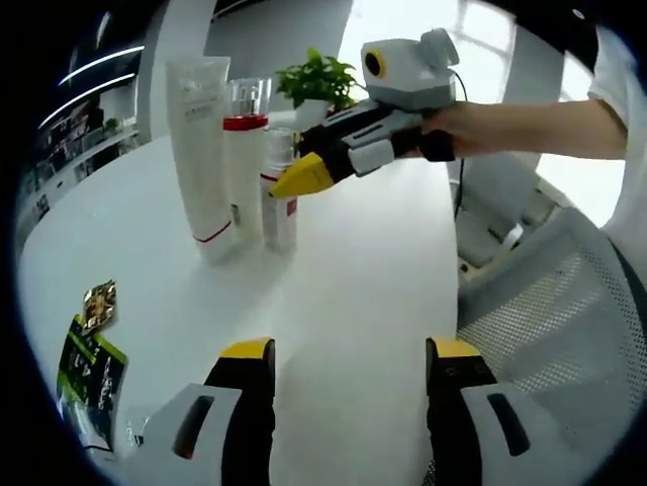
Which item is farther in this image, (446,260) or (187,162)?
(446,260)

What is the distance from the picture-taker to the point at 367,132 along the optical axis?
0.477 ft

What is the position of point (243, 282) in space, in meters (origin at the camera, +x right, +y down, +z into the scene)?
(-0.091, 0.030, 0.177)

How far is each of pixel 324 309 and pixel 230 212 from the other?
128 millimetres

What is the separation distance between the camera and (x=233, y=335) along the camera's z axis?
0.452ft

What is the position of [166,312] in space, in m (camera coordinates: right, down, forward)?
(-0.155, 0.054, 0.132)

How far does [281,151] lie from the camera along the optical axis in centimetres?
14.9

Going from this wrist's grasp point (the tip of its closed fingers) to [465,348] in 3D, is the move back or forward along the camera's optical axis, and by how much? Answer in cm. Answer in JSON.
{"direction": "back", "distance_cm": 3.5}

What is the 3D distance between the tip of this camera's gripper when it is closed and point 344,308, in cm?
5.4

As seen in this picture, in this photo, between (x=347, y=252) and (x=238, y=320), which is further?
(x=347, y=252)

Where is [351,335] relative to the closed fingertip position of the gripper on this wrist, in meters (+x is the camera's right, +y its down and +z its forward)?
(0.008, 0.017, 0.035)

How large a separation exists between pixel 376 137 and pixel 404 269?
0.144 m

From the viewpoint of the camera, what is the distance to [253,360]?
0.247 ft

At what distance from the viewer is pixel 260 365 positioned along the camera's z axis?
2.91 inches

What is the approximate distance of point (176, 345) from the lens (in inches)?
4.54

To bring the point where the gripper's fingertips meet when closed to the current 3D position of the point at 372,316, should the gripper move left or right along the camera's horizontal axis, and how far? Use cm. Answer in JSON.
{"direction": "right", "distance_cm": 2.7}

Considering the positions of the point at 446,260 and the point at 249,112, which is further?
the point at 446,260

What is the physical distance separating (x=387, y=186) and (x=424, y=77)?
28.7 centimetres

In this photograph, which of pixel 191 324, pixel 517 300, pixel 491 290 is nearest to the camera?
pixel 191 324

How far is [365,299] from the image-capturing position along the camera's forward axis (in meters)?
0.189

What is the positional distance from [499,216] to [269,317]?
1423 millimetres

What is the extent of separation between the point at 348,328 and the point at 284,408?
3.19 inches

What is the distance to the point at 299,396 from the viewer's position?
0.116 metres

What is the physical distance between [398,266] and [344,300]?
7.9 centimetres

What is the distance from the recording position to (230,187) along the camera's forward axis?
0.572 ft

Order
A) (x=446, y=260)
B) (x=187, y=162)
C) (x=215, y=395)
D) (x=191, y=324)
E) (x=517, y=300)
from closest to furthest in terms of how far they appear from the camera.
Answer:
1. (x=215, y=395)
2. (x=187, y=162)
3. (x=191, y=324)
4. (x=517, y=300)
5. (x=446, y=260)

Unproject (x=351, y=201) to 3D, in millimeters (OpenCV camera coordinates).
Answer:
(11, -73, 324)
